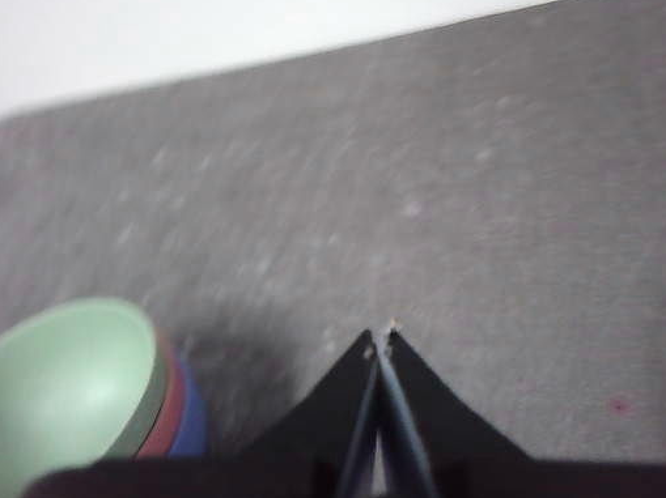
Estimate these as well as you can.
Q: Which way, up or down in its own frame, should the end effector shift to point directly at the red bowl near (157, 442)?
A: It's down.
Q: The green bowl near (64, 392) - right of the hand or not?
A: No.
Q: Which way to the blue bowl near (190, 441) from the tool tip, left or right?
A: My answer: left.
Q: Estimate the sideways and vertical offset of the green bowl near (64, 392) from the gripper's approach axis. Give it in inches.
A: Go 8.5 in left and 7.1 in down.
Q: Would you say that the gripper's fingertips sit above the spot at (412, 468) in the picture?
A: Yes.
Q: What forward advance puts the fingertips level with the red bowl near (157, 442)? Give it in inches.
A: 5.8 in ahead.
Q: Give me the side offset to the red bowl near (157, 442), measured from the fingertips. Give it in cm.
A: Looks like 12.2 cm left.
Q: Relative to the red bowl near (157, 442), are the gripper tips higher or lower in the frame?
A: In the frame, the gripper tips appear higher than the red bowl near (157, 442).
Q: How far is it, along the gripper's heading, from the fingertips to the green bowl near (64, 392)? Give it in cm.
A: Approx. 22.5 cm.
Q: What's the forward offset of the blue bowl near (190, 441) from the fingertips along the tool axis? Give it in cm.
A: Still 17.0 cm.
